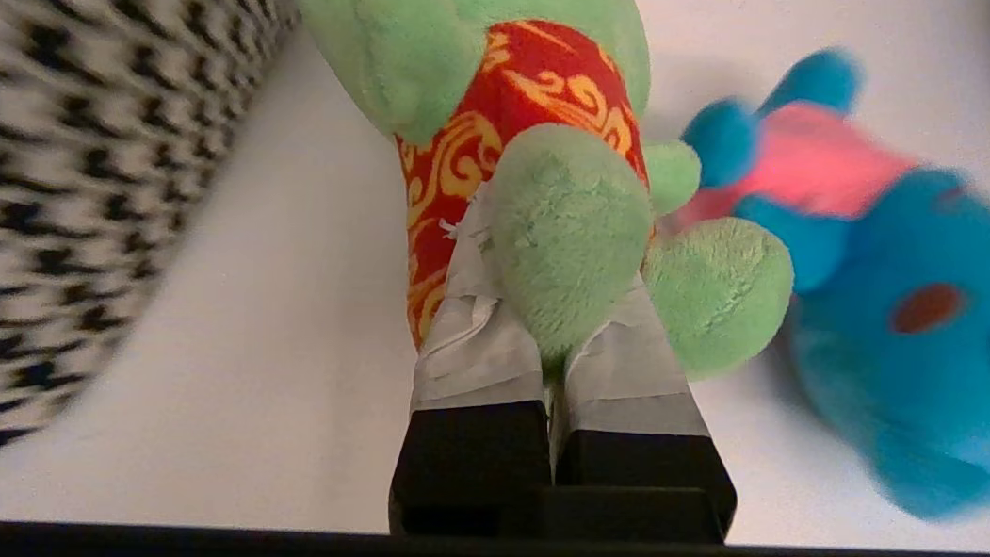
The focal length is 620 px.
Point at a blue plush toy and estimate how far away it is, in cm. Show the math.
Location: (936, 308)
Edges: (797, 367), (988, 205)
Size in pixels = √((988 − 797)² + (367 − 205)²) = 250 px
Actual size ≈ 8.3 cm
Depth = focal length × actual size ÷ size in pixels = 620 × 8.3 ÷ 250 = 20.6 cm
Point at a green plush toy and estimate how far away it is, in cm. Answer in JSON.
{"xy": [471, 18], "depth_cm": 15.2}
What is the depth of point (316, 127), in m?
0.300
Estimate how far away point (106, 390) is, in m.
0.207
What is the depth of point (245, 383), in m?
0.215
